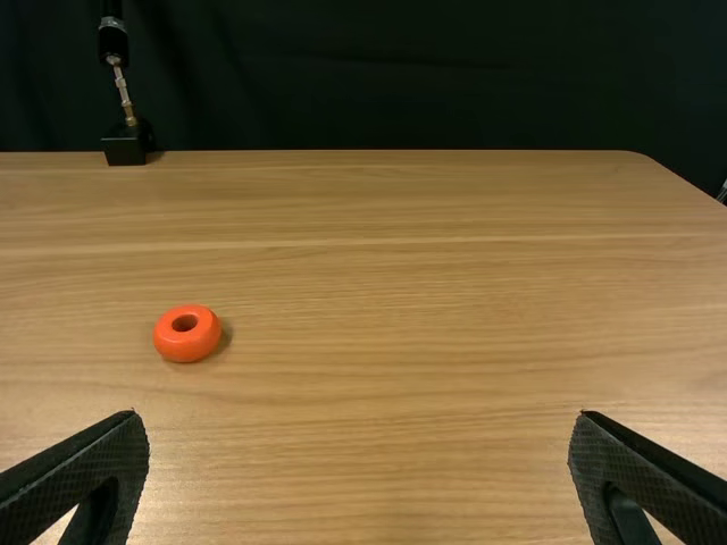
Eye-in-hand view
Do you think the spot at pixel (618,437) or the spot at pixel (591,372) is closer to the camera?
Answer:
the spot at pixel (618,437)
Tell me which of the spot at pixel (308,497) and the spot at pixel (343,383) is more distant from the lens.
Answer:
the spot at pixel (343,383)
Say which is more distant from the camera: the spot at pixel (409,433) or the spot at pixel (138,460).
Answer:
the spot at pixel (409,433)
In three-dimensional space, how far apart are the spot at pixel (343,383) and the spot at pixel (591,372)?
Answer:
168 mm
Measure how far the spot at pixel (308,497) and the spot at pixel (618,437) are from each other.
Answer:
185 mm
